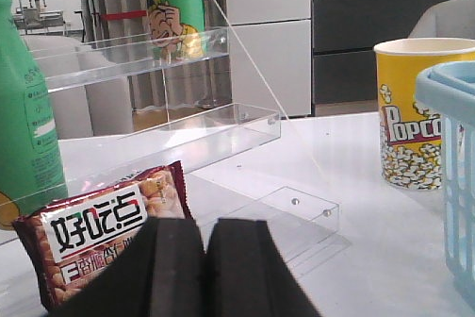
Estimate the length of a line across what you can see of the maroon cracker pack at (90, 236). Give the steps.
True span ~ 13.3 cm
Edges: (33, 264), (185, 193)
Span in pixels = sqrt((185 - 33)**2 + (264 - 193)**2) = 168 px
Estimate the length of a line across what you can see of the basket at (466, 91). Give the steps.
True span ~ 19.7 cm
Edges: (461, 61), (461, 291)
Span in pixels = 291 - 61 = 230 px
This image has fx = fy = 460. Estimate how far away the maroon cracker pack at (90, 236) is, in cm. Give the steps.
Distance = focal length * true span / span in pixels = 460 * 13.3 / 168 = 36.4 cm
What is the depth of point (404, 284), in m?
0.423
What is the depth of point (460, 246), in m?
0.389
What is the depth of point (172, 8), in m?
0.512
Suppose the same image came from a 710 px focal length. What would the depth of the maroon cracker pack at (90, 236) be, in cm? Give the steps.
Distance = focal length * true span / span in pixels = 710 * 13.3 / 168 = 56.2 cm
